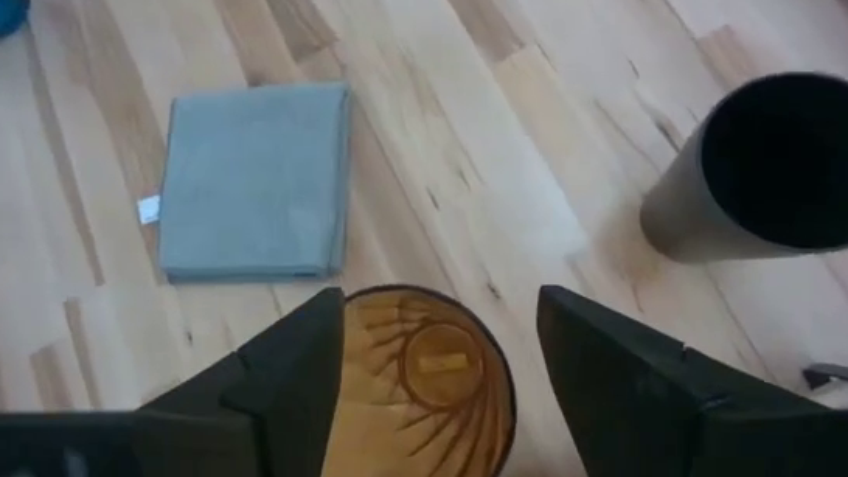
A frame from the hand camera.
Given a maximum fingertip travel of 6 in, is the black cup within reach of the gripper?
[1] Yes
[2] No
[2]

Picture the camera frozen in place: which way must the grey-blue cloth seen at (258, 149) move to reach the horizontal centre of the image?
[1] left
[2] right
[2]

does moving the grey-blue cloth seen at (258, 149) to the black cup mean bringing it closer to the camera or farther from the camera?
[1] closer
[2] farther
[1]

